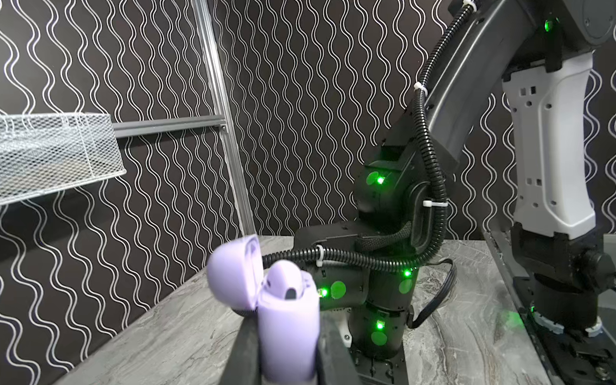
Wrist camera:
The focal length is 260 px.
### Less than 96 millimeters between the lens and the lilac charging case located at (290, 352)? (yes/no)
Yes

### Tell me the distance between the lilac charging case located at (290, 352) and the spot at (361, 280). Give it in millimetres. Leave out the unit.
175

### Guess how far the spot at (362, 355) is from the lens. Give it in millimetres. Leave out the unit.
281

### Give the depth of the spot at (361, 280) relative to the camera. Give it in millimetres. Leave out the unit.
237

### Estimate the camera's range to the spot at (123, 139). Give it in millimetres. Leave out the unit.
603

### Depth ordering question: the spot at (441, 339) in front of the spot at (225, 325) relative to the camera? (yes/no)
Yes

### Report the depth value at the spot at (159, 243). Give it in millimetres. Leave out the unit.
672

